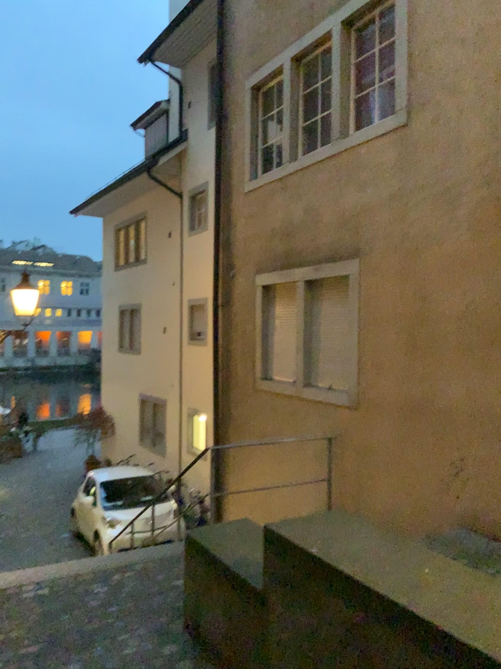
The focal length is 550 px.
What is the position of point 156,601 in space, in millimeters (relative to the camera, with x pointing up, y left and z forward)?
(-1983, 673, 4020)

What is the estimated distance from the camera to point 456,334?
4602 mm

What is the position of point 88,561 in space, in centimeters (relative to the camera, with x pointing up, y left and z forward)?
(-203, 139, 480)

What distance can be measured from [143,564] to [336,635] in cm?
276

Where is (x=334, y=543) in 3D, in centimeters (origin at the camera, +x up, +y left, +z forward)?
(-99, -39, 255)

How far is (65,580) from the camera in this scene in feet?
14.4

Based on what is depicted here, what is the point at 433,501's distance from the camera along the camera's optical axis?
4.81m

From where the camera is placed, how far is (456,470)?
4.58 m

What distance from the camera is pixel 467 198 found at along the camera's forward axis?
14.8ft

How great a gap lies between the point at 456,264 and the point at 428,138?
3.85 feet

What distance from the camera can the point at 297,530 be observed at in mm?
2740

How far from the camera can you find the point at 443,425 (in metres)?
4.72

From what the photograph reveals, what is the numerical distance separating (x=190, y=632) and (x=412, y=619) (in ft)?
6.72

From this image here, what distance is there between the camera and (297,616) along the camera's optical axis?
260 cm

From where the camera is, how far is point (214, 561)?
340cm
